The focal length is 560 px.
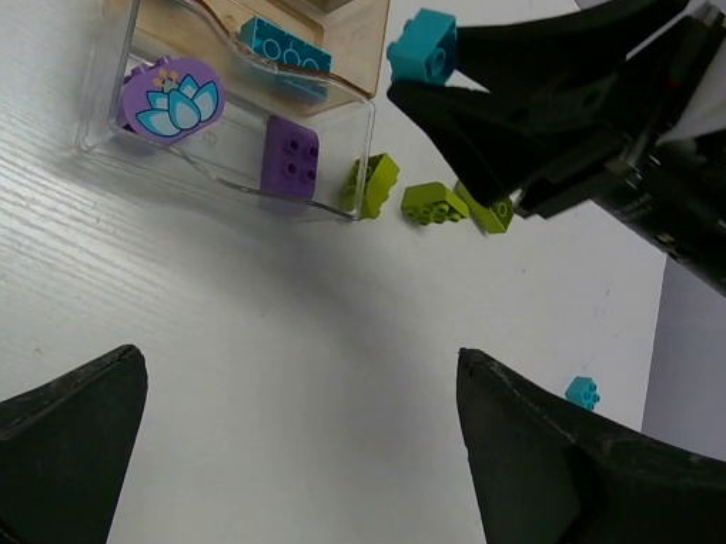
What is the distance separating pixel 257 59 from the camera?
13.06 inches

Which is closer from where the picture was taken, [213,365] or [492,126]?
[492,126]

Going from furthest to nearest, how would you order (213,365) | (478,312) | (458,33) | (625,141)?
1. (478,312)
2. (213,365)
3. (458,33)
4. (625,141)

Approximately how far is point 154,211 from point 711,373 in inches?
31.83

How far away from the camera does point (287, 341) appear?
15.46 inches

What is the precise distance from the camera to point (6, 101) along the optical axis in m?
0.277

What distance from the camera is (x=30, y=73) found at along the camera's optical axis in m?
0.286

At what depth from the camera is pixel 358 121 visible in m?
0.381

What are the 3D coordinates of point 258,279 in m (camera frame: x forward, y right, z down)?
(0.378, -0.071, 0.005)

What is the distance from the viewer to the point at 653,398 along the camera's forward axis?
85.0 cm

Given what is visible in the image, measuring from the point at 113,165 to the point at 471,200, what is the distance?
32.4 centimetres

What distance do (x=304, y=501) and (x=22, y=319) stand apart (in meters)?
0.231

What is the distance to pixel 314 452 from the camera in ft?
1.330

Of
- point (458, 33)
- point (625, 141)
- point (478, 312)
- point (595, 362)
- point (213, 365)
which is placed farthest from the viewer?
point (595, 362)

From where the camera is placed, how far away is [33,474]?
3.42 inches

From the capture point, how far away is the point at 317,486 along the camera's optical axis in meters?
0.406

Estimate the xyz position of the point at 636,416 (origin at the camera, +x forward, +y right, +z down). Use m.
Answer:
(0.787, 0.375, 0.199)

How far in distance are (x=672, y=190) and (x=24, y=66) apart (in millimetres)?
317

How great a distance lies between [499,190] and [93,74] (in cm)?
22.7

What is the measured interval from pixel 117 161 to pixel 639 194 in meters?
0.268

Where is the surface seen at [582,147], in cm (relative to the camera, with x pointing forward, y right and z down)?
(22.3, 8.4, -4.8)

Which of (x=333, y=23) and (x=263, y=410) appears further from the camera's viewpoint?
(x=333, y=23)

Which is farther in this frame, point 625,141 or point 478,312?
point 478,312
